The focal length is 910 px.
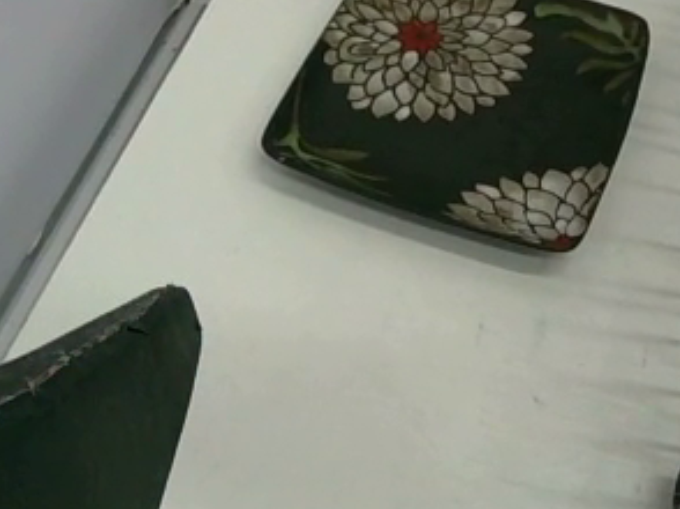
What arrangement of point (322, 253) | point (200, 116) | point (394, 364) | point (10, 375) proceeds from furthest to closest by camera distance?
point (200, 116)
point (322, 253)
point (394, 364)
point (10, 375)

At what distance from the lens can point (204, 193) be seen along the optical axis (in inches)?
20.99

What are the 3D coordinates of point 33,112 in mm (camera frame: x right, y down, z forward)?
(-169, -80, 532)

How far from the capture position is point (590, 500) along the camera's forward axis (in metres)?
0.427

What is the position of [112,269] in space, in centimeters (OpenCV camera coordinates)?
(-12.0, 0.7, 51.1)

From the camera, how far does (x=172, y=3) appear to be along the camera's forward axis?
66.5 centimetres

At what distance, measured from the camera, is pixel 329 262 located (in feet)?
1.652

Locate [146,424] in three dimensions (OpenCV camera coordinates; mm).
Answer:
(-27, 24, 134)

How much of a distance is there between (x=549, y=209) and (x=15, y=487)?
42.8cm

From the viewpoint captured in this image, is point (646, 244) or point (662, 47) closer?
point (646, 244)

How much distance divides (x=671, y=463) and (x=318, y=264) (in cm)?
21.1

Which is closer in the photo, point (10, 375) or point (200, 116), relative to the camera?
point (10, 375)

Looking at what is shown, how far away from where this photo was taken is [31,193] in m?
0.551

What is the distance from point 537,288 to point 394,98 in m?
0.149

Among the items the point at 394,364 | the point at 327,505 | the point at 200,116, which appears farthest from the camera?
the point at 200,116

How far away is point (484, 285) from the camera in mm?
490

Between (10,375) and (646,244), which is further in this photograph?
(646,244)

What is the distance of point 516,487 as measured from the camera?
433 mm

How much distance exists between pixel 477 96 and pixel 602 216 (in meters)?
0.108

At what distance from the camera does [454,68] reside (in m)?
0.559

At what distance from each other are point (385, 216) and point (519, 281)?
0.085m

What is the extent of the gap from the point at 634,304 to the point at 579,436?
83mm

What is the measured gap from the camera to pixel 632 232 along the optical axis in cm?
50.1
